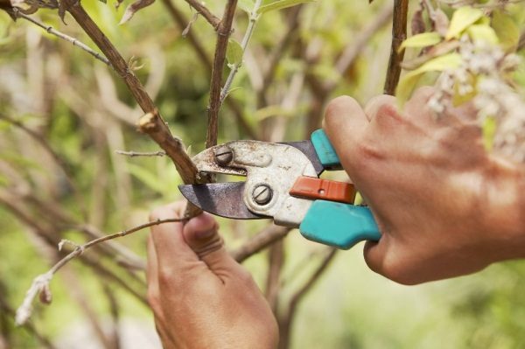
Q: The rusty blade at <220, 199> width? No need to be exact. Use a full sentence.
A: To fit around the rusty blade at <220, 199>, the fingers should spread 0.02 meters.
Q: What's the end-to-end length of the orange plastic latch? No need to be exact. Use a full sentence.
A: The true length of the orange plastic latch, not its pixel size, is 0.04 meters.
